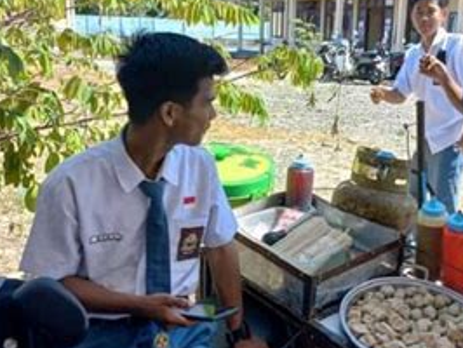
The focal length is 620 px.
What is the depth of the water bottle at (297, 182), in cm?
248.6
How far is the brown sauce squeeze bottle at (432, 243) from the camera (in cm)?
214.5
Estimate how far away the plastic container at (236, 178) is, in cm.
283.5
